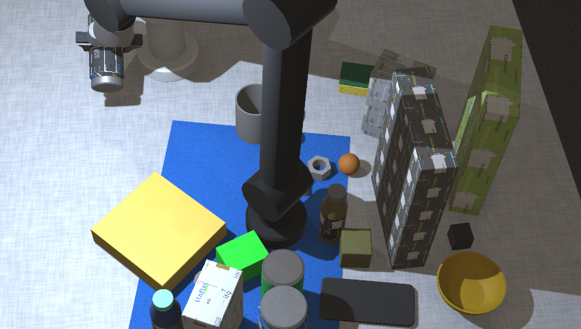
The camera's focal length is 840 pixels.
Roughly how far is the surface at (62, 72) from the nut at (321, 163) in the actual scene? Measure in cm.
55
What distance separates the ball at (349, 164) from the camera? Measure in cm.
151
Depth estimate for the surface at (62, 72), please. Measure in cm.
165
Tell me the distance between the ball at (349, 164) and the sponge at (355, 78). Measure in cm.
21
